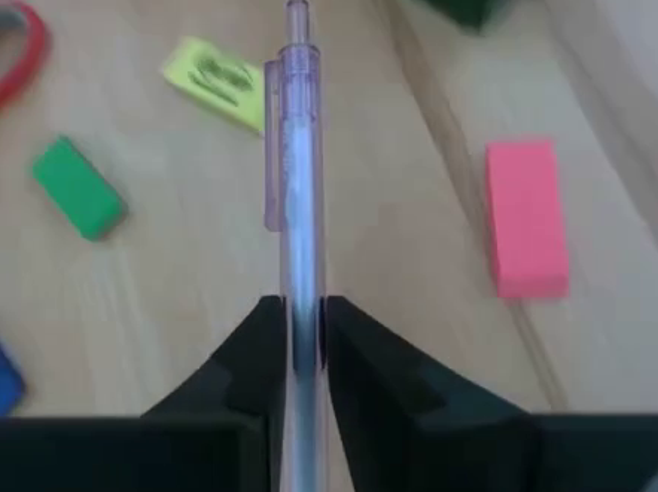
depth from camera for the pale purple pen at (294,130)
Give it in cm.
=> Around 11.1 centimeters.
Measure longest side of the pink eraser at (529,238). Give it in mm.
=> Looks like 49 millimeters.
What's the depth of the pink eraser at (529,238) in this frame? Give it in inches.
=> It's roughly 5.7 inches from the lens.
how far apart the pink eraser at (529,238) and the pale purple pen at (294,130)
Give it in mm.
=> I get 85 millimeters.
